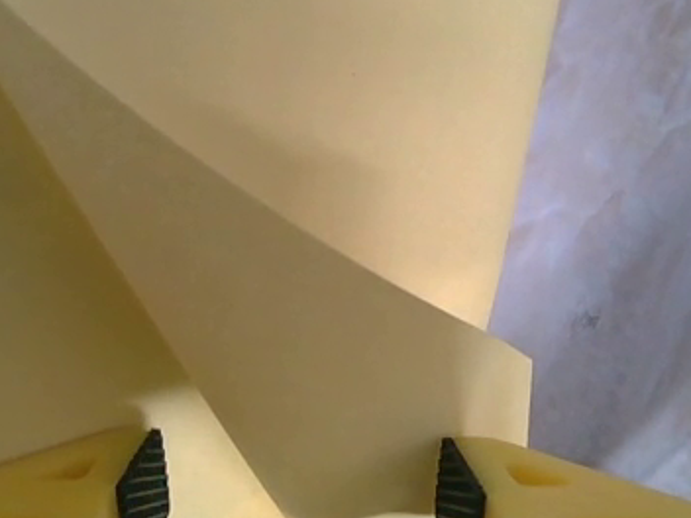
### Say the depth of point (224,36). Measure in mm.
80 mm

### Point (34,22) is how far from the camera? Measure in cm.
6.5 cm

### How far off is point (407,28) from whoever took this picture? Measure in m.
0.101 m

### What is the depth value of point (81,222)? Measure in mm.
76 mm

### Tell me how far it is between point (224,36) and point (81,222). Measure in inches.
1.0 in

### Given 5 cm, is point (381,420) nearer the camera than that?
Nope

